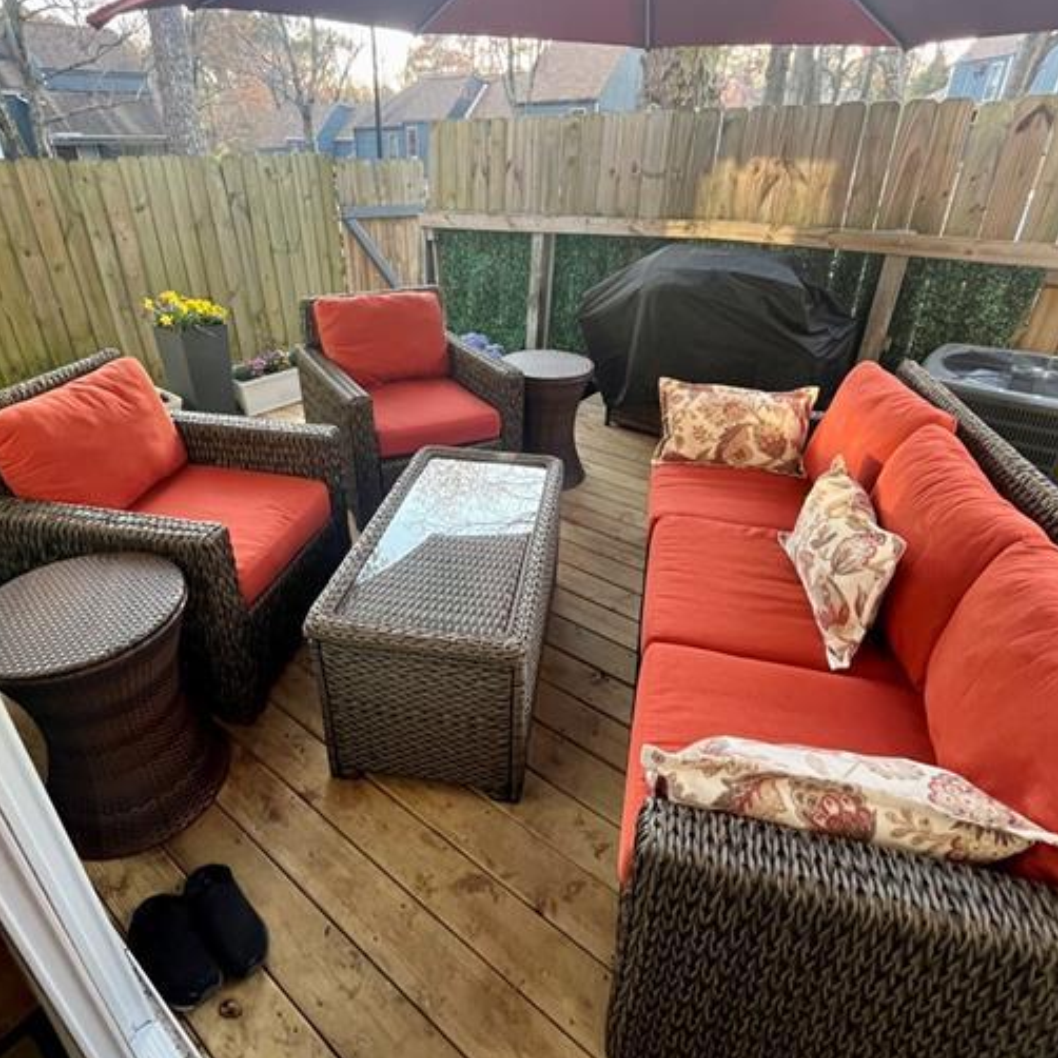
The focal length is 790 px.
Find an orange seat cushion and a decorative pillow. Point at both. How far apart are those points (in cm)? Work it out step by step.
Orange seat cushion: at (761, 713), depth ~ 133.2 cm
Decorative pillow: at (846, 795), depth ~ 103.9 cm
Offset in the image plane ~ 2.8 cm
Depth offset = 133.2 - 103.9 = 29.3 cm
Straight-line distance = sqrt(offset in the image plane**2 + depth offset**2) = sqrt(2.8**2 + 29.3**2) = 29.4 cm
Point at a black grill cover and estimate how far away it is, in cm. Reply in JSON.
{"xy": [711, 327], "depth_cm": 275.2}
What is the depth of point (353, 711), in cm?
156.6
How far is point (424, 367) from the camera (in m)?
2.666
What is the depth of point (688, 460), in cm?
214.5
